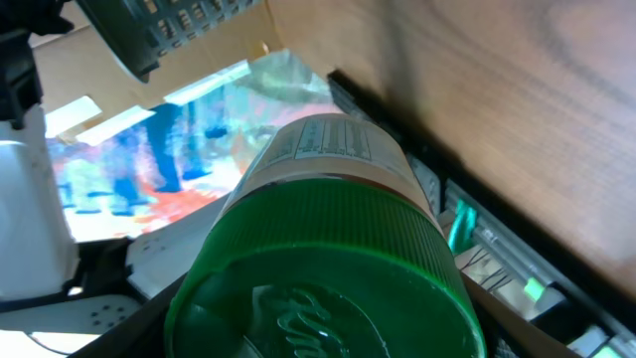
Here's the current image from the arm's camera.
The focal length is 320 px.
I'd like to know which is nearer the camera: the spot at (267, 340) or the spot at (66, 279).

The spot at (267, 340).

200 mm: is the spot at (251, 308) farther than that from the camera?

No.

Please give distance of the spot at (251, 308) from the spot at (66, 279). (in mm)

359 mm.

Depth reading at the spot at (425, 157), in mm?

360 mm.

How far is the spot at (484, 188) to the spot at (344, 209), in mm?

294 mm.

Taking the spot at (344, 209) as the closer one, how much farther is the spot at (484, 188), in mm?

247 mm.

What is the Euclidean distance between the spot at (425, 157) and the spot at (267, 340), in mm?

323 mm.

